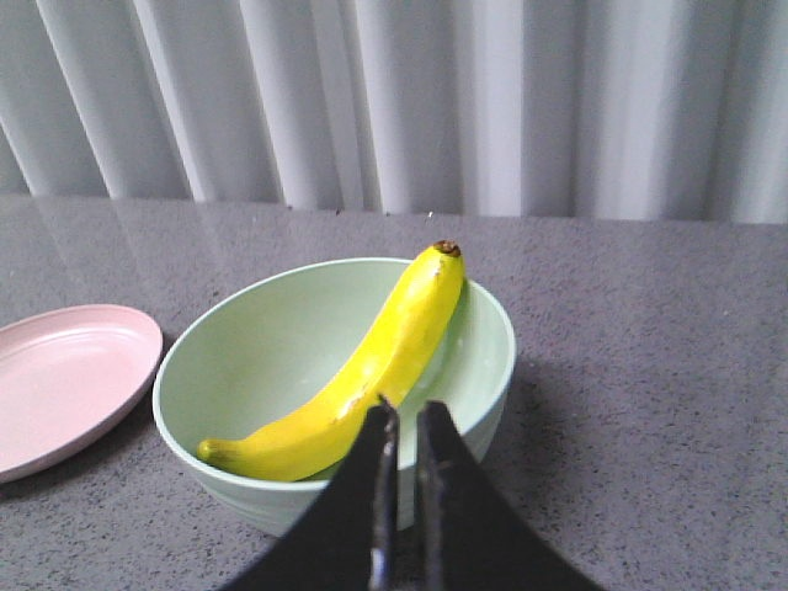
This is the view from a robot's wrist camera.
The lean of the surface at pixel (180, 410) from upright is 15°.
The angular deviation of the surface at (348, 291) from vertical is 15°.
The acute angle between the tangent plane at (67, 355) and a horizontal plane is 7°.
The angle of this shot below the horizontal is 32°.
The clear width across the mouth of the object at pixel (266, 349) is 188 millimetres.
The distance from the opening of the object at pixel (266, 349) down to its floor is 83 millimetres.
